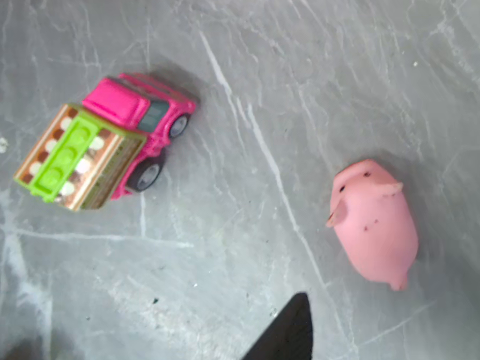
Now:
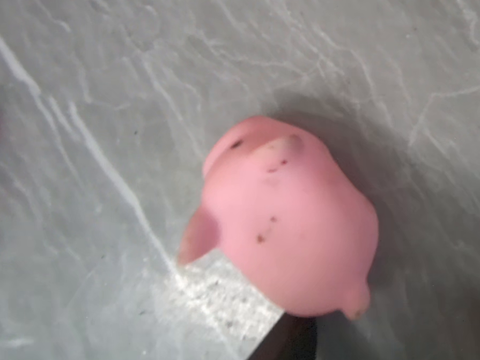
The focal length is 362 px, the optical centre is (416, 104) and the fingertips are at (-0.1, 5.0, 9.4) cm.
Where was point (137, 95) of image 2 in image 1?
[291, 108]
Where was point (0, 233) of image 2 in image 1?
[187, 173]
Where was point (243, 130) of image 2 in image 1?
[369, 165]
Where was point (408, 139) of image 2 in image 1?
[444, 168]
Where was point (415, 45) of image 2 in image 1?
[456, 116]
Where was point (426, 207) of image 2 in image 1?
[448, 210]
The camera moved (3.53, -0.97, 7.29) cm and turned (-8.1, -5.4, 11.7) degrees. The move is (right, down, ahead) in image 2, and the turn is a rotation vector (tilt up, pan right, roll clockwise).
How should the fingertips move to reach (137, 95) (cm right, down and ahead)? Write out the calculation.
In image 1: (291, 108)
Lens distortion: small
Without the rotation = (291, 108) rotated by (8.1, 5.4, -11.7) degrees = (326, 79)
Shift in x = 326 - 137 = 189 px
Pixels from centre = 326 - 416 = -90 px
Depth = (focal length * move right - pixels from centre * move ahead) / shift = (362 * 3.53 - (-90) * 7.29) / 189 = (1277.86 - (-656.1)) / 189 = 1933.96 / 189 = 10.2 cm
Right of the camera = (x - centre x) * depth / focal length = (137 - 416) * 10.2 / 362 = -7.9 cm
Down from the camera = (y - centre y) * depth / focal length = (95 - 104) * 10.2 / 362 = -0.3 cm
Offset = (right, down, depth) - fingertips = (-7.9, -0.3, 10.2) - (-0.1, 5.0, 9.4) = (-7.8, -5.3, 0.8) cm
If I closed now, would that point be between the fingertips? no
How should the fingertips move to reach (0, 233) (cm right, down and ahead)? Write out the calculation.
In image 1: (187, 173)
Lens distortion: small
Without the rotation = (187, 173) rotated by (8.1, 5.4, -11.7) degrees = (249, 157)
Shift in x = 249 - 0 = 249 px
Pixels from centre = 249 - 416 = -167 px
Depth = (focal length * move right - pixels from centre * move ahead) / shift = (362 * 3.53 - (-167) * 7.29) / 249 = (1277.86 - (-1217.43)) / 249 = 2495.29 / 249 = 10.0 cm
Right of the camera: about -11.5 cm
Down from the camera: about 3.4 cm
Offset = (right, down, depth) - fingertips = (-11.5, 3.4, 10.0) - (-0.1, 5.0, 9.4) = (-11.4, -1.6, 0.6) cm
If I closed now, would that point be between the fingertips? no
